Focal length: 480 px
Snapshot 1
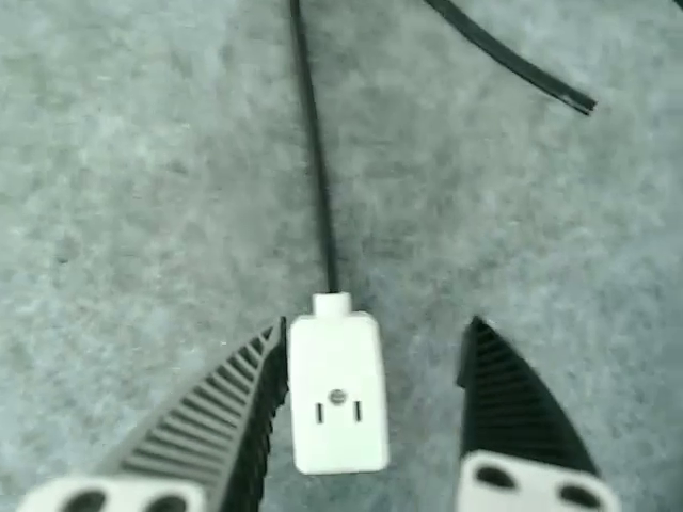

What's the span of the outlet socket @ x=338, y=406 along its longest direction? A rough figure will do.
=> 4 centimetres.
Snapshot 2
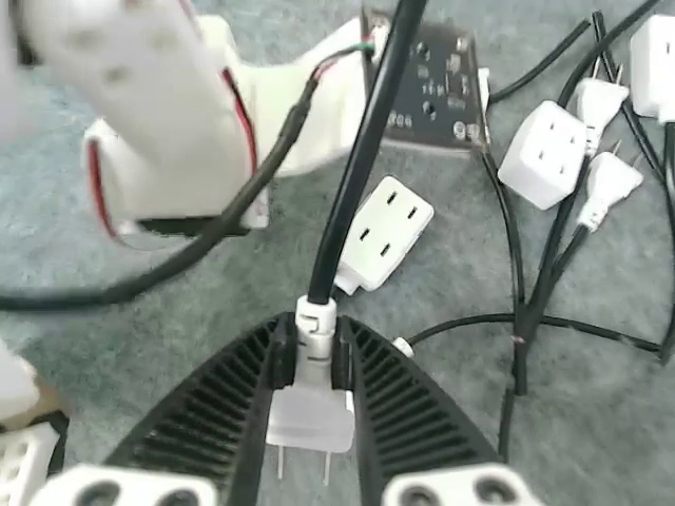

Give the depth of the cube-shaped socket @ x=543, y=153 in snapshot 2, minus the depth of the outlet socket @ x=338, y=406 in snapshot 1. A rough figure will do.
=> 10 centimetres.
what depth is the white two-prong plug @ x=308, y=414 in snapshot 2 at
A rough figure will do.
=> 13 centimetres.
